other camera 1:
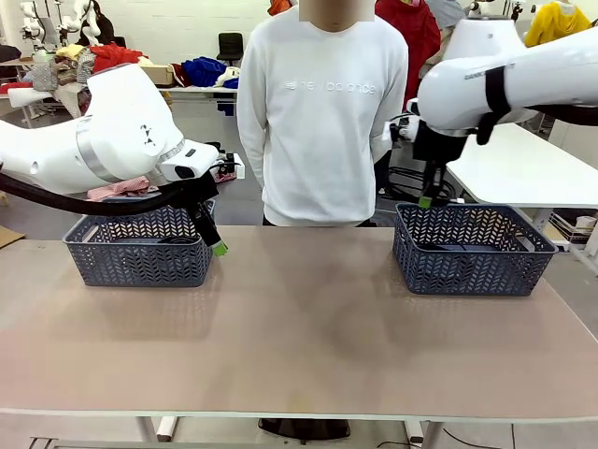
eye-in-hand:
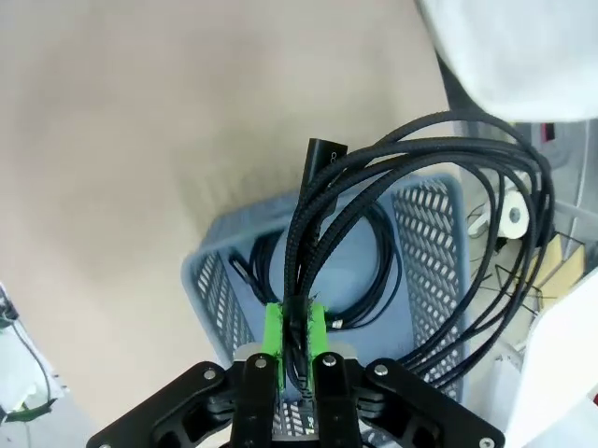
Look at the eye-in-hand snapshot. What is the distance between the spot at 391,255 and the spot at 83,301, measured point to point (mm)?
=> Straight line: 368 millimeters.
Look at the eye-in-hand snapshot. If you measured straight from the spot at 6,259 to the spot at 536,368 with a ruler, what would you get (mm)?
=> About 975 millimeters, straight-line.
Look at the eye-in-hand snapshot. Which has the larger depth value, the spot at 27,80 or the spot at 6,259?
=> The spot at 6,259 lies farther out.
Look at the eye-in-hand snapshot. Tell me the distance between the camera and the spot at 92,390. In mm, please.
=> Close to 376 millimeters.
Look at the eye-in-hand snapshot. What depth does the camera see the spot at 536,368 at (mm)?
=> 582 millimeters, roughly.
